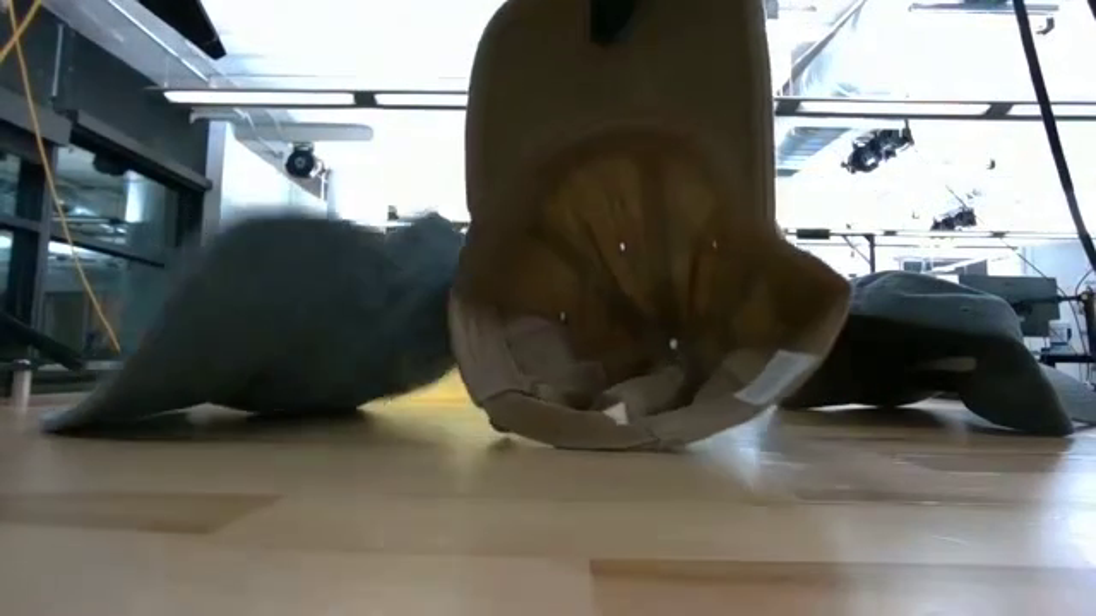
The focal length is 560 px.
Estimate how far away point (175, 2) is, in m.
0.359
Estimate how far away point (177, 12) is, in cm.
36.2
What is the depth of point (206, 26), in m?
0.373
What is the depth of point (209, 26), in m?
0.374
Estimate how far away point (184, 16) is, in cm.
36.4
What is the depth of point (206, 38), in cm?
37.6
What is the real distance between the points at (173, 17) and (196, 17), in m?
0.013
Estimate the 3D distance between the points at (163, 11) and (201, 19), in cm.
2.1
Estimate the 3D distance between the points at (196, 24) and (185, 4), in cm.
1.2
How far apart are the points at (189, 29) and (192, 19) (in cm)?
0.7
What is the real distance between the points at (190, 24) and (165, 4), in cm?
1.6
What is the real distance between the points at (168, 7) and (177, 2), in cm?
0.6
